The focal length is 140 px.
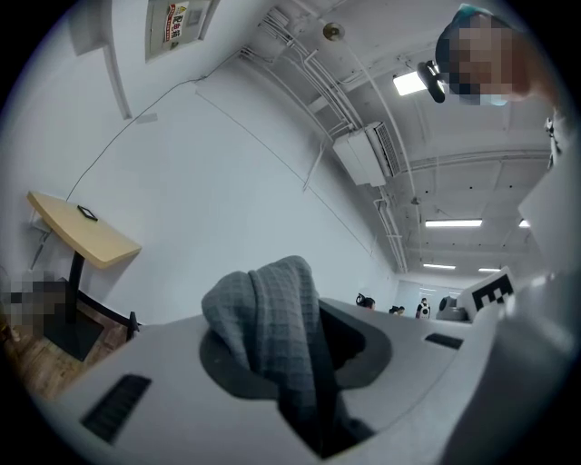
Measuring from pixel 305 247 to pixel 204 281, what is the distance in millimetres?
1113

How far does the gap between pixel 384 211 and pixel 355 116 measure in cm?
174.7

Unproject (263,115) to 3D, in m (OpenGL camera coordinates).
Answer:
(-0.299, 1.266, -1.212)

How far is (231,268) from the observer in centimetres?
109.8

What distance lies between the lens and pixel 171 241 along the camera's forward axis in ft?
2.650

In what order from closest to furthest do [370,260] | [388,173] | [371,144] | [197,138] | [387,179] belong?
[197,138], [371,144], [388,173], [387,179], [370,260]

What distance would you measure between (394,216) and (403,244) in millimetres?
1769

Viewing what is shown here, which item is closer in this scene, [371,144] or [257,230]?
[257,230]

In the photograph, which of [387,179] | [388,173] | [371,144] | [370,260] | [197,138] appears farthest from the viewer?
[370,260]

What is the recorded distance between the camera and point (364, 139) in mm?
1371

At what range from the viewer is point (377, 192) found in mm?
2571

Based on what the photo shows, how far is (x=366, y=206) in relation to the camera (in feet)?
8.975

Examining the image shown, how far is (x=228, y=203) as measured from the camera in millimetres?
1068

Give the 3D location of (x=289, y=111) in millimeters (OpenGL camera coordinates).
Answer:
(-26, 1538, -1409)

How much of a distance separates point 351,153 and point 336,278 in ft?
6.137

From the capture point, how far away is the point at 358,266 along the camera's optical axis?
2.537 m

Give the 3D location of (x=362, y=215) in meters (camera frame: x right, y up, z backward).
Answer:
(1.462, 0.332, -2.605)

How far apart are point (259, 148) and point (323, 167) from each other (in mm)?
988

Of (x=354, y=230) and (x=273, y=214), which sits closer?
(x=273, y=214)

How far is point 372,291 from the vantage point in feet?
10.581

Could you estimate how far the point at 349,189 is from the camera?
89.75 inches

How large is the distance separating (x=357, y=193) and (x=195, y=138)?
2.609m

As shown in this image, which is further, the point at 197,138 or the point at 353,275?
the point at 353,275
